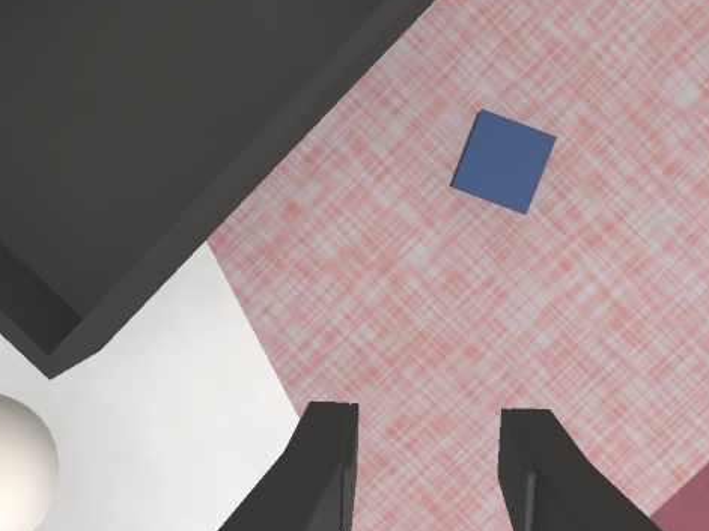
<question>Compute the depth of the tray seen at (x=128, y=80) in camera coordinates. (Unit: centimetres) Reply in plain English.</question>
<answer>It's 29.3 centimeters away.</answer>
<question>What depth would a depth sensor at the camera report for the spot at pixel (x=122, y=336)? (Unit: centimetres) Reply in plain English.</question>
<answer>The depth is 30.9 centimeters.</answer>
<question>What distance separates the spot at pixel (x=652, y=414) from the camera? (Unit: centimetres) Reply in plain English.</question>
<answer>Its depth is about 29.8 centimeters.</answer>
